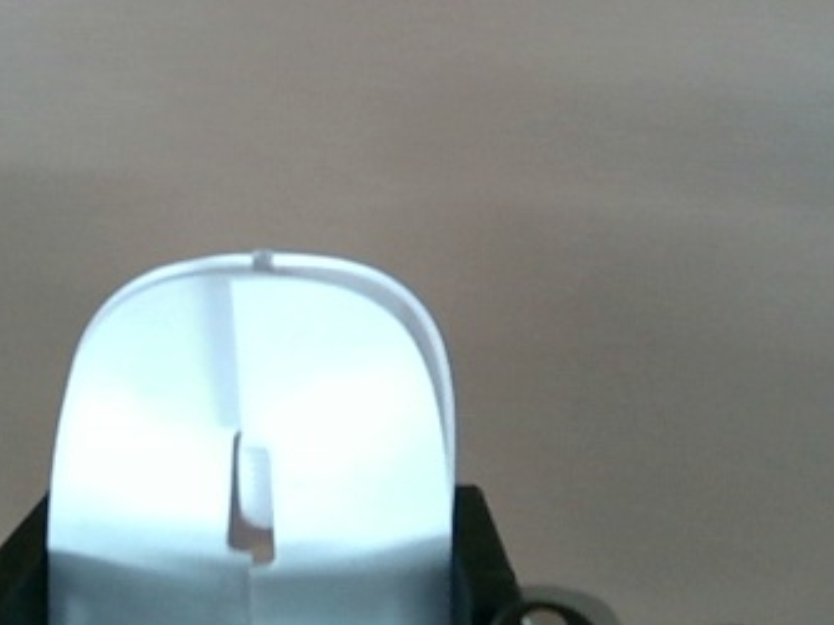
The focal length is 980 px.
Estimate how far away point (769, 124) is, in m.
0.282
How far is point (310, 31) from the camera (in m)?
0.282
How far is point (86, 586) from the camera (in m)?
0.140
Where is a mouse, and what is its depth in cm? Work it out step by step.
Pixel: (249, 505)
Endpoints: (48, 519), (450, 519)
Span in the image = 450 - 48 = 402 px
Physical span: about 5.7 cm
Distance = focal length * physical span / span in the image = 980 * 5.7 / 402 = 13.9 cm
